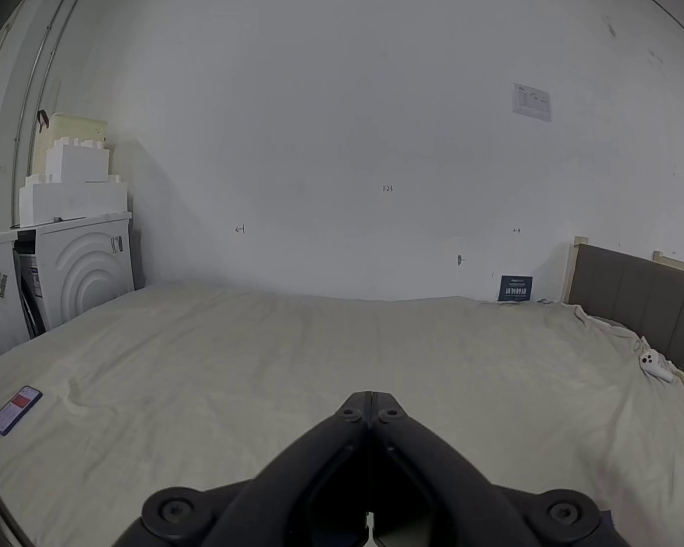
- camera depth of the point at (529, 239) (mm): 1101
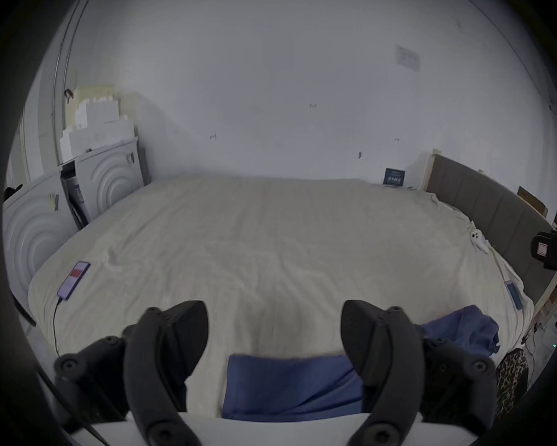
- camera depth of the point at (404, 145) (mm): 975
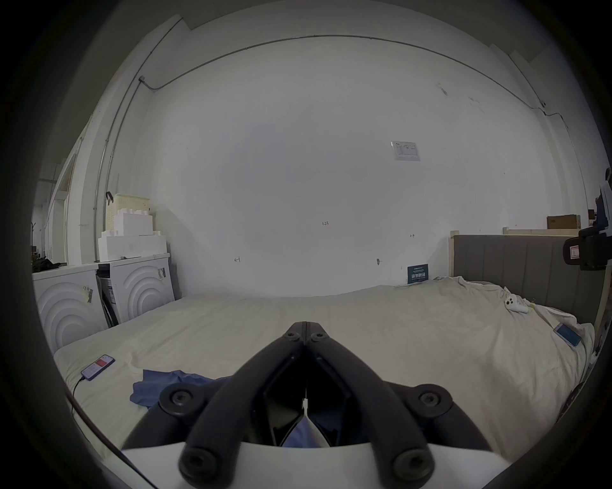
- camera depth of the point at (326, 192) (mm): 1153
